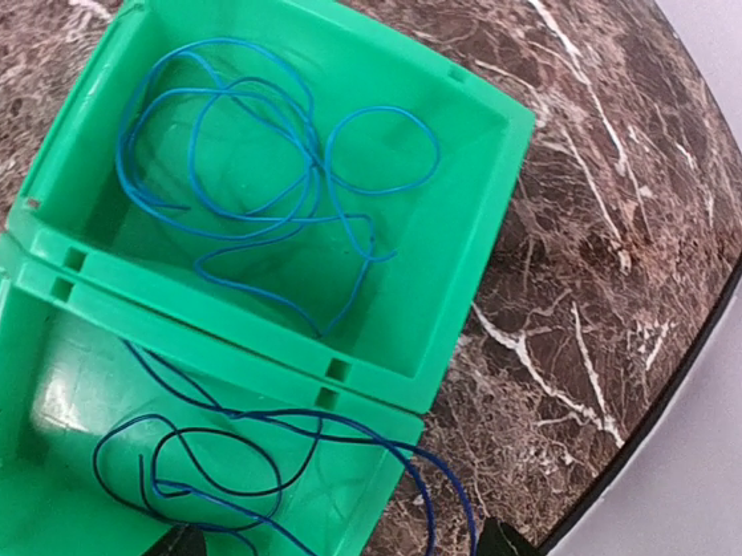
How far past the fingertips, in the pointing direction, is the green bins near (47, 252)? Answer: about 53 mm
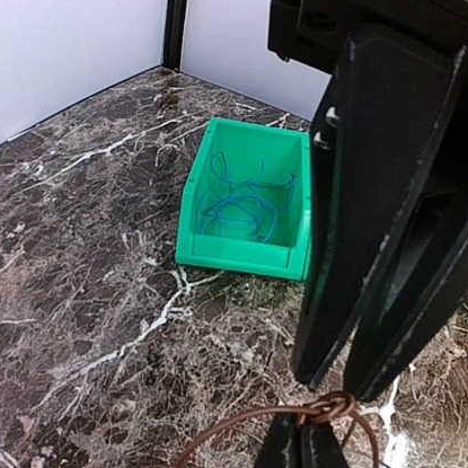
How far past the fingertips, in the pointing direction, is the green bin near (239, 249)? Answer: about 249 mm
